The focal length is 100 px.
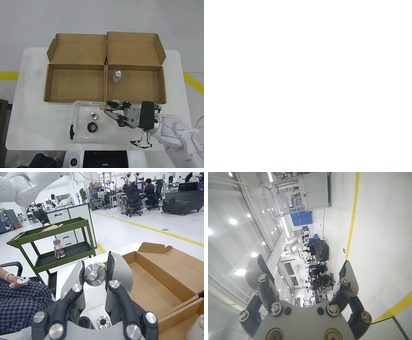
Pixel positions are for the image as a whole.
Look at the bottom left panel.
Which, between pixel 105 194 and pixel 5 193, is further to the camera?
pixel 105 194

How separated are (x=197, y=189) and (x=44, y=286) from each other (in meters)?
4.708

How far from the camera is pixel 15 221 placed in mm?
5123

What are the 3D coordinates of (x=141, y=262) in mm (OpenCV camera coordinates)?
(193, 30, 522)

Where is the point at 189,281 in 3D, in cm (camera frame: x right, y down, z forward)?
(29.5, 8.5, 33.4)

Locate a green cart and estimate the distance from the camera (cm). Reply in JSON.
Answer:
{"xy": [55, 246], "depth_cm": 119.2}

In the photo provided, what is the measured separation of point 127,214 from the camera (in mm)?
4550

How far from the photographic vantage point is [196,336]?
216 millimetres

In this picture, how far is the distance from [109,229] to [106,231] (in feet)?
0.714

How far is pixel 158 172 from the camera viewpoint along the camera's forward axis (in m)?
5.510

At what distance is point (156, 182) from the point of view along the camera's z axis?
155.96 inches

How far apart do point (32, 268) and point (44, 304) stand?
509 millimetres

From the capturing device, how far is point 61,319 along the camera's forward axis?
6.1 cm

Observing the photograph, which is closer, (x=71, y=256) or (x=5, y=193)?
(x=5, y=193)

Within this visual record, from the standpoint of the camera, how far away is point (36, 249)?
1254 millimetres

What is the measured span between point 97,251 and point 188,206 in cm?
320.3

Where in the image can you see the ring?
(84, 322)

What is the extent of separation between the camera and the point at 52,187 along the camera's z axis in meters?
5.696

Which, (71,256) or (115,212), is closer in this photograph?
(71,256)
